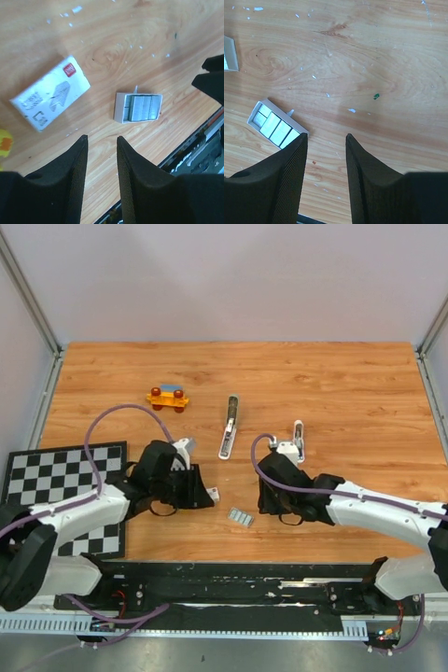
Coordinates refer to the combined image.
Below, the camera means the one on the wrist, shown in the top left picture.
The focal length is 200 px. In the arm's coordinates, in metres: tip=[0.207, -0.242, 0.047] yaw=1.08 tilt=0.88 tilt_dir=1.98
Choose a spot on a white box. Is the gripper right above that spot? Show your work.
White box: at (50, 93)
Spot straight below the gripper: (73, 125)
Gap right in the picture ≈ -0.028 m
Gap up in the picture ≈ 0.033 m
Picture right, in the arm's axes = (cos(yaw), sin(yaw)) = (cos(1.08), sin(1.08)) = (0.471, 0.882)
Picture up, in the arm's axes = (-sin(yaw), cos(yaw)) = (-0.882, 0.471)
Move = gap right * picture right + gap up * picture up = -0.028 * (0.471, 0.882) + 0.033 * (-0.882, 0.471) = (-0.042, -0.009) m
Target = tip + move = (0.207, -0.242) + (-0.042, -0.009) = (0.165, -0.251) m
Distance to move = sqrt((-0.042)^2 + (-0.009)^2) = 0.043 m
Lined up (within 0.02 m)? 0.043 >= 0.02, so no
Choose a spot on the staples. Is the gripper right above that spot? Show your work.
Staples: at (141, 106)
Spot straight below the gripper: (73, 125)
Gap right in the picture ≈ 0.073 m
Gap up in the picture ≈ 0.013 m
Picture right, in the arm's axes = (cos(yaw), sin(yaw)) = (cos(1.08), sin(1.08)) = (0.471, 0.882)
Picture up, in the arm's axes = (-sin(yaw), cos(yaw)) = (-0.882, 0.471)
Move = gap right * picture right + gap up * picture up = 0.073 * (0.471, 0.882) + 0.013 * (-0.882, 0.471) = (0.023, 0.071) m
Target = tip + move = (0.207, -0.242) + (0.023, 0.071) = (0.230, -0.171) m
Distance to move = sqrt(0.023^2 + 0.071^2) = 0.075 m
Lined up (within 0.02 m)? 0.075 >= 0.02, so no
